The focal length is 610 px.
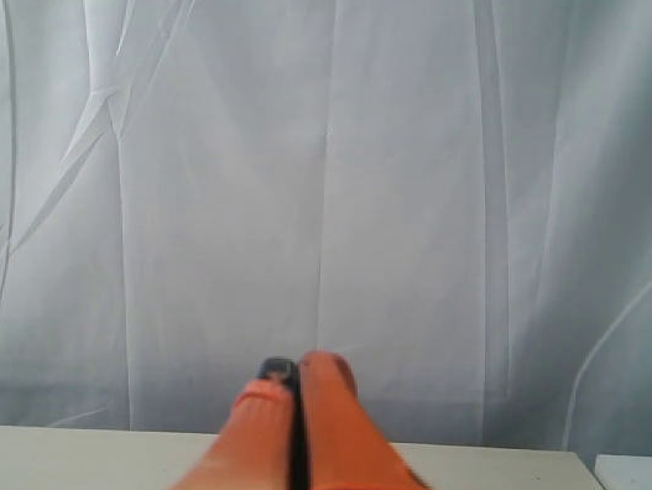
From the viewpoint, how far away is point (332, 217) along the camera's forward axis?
0.748 meters

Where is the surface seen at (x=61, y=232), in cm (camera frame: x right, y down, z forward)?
(-32.9, -1.6, 75.0)

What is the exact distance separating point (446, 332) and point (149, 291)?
0.385 metres

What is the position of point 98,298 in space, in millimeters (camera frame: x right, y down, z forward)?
(-293, 69, 776)

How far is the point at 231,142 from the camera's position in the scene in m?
0.722

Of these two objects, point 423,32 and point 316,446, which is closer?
point 316,446

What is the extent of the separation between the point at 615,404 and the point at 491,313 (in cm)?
21.7

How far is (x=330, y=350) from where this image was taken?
2.625 feet

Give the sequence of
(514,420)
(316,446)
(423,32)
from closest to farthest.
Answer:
1. (316,446)
2. (423,32)
3. (514,420)

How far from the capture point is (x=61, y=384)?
812 mm

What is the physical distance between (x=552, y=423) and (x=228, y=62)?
628 mm

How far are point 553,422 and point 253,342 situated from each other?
0.417m

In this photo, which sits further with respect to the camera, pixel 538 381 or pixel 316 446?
pixel 538 381

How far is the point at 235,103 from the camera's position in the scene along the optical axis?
70.8 centimetres

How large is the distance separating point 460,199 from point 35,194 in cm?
51.8

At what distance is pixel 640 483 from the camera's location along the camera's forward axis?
702 millimetres

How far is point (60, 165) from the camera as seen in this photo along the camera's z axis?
727 millimetres

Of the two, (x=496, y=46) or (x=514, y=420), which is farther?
(x=514, y=420)

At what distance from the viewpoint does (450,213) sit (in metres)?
0.747

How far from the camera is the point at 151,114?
711 millimetres

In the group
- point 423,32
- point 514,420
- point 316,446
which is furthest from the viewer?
point 514,420

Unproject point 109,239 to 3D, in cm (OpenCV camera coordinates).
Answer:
(-27.0, -0.7, 75.4)

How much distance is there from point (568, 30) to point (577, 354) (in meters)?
0.400
